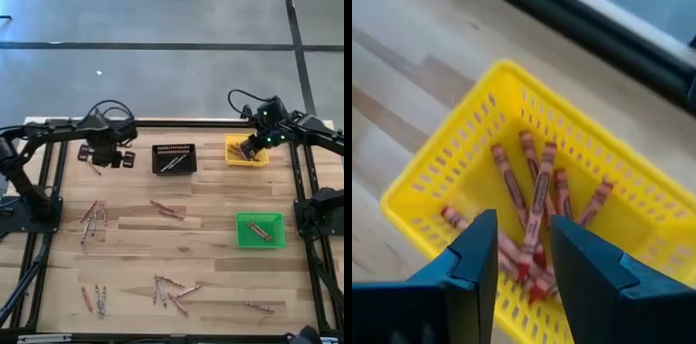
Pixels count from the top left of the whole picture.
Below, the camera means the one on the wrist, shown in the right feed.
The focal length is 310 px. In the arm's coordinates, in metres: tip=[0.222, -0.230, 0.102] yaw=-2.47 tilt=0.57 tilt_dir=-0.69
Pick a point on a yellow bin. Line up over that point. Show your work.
Yellow bin: at (449, 181)
Going straight down, the gripper lands at: (538, 229)
Error right in the image ≈ -0.060 m
Error up in the image ≈ 0.032 m
Image right, in the arm's axes = (cos(yaw), sin(yaw)) = (cos(-2.47), sin(-2.47)) = (-0.783, -0.622)
Image up, in the arm's axes = (-sin(yaw), cos(yaw)) = (0.622, -0.783)
Move = error right × image right + error up × image up = -0.060 × (-0.783, -0.622) + 0.032 × (0.622, -0.783) = (0.067, 0.012) m
New position = tip + move = (0.222, -0.230) + (0.067, 0.012) = (0.289, -0.218) m
Length of the move = √(0.067² + 0.012²) = 0.068 m
Lined up before the move (within 0.02 m)? 0.068 ≥ 0.02, so no
